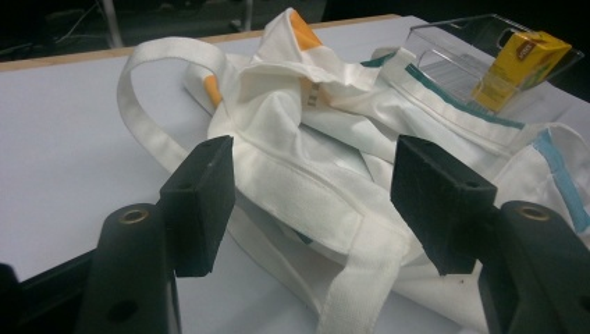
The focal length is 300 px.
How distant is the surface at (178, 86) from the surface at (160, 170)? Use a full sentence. The straight-line distance between the surface at (160, 170) and the surface at (178, 86) is 13.2 centimetres.
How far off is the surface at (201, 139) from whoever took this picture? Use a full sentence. The distance from the camera to the surface at (201, 139) is 29.4 centimetres.
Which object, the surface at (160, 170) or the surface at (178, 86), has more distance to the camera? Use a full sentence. Between the surface at (160, 170) and the surface at (178, 86), the greater distance from the camera belongs to the surface at (178, 86).
